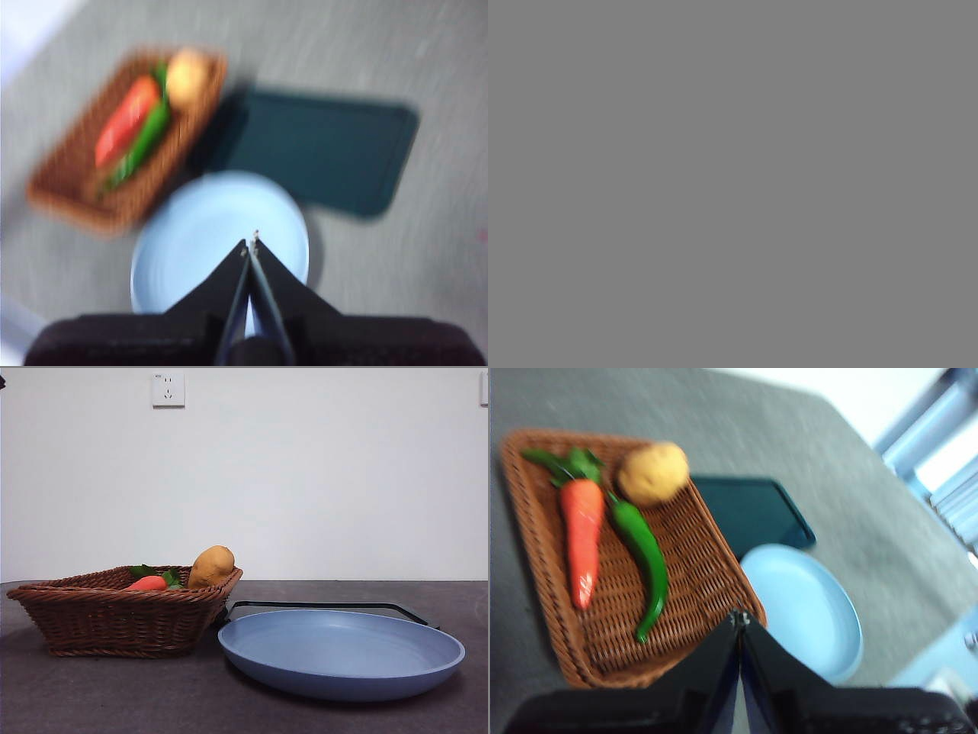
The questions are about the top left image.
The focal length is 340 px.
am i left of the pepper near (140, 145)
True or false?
False

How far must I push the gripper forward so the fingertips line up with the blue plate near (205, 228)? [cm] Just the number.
26.4

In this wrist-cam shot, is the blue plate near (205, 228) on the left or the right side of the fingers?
left

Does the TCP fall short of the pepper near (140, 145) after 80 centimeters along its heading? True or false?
False

